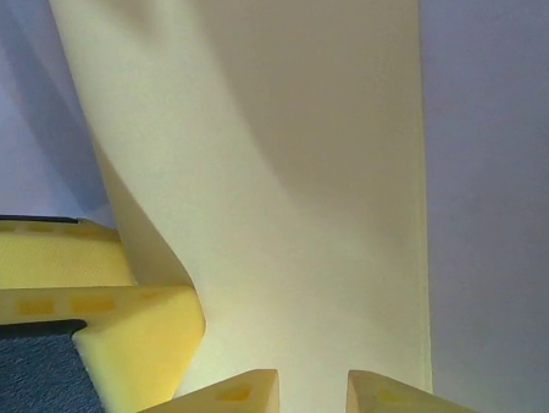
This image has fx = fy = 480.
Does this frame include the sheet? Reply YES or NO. YES.
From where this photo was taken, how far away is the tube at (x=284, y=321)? The camera can't see the tube from here.
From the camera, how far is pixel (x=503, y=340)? 7.4 cm.
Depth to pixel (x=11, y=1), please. 17.5 cm.
